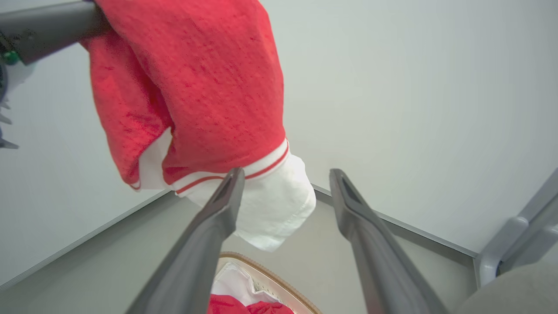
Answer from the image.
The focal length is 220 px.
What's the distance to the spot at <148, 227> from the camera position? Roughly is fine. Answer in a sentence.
I'd estimate 27 inches.

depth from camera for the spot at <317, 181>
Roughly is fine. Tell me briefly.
About 30 inches from the camera.

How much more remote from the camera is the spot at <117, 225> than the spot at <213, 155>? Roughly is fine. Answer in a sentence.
The gap is 21 inches.

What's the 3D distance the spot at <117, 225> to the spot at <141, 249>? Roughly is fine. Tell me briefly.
Just about 6 inches.

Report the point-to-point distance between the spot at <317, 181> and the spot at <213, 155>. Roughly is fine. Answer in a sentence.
My estimate is 26 inches.

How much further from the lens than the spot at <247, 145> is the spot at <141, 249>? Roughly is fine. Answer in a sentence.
The spot at <141, 249> sits 18 inches further back.

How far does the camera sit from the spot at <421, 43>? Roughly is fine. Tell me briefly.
Looks like 18 inches.

